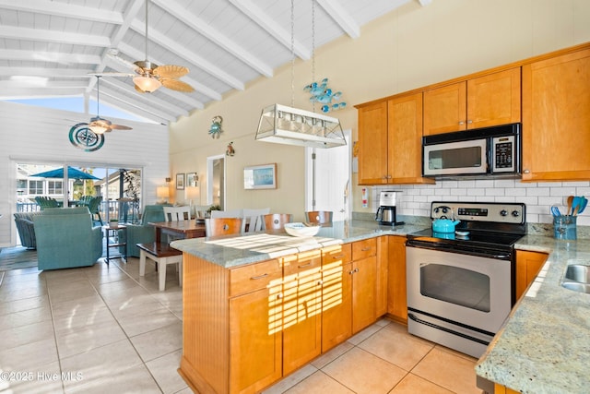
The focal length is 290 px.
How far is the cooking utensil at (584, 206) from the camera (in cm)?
221.5
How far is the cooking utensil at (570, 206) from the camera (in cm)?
230.7
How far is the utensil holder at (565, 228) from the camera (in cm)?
224.0
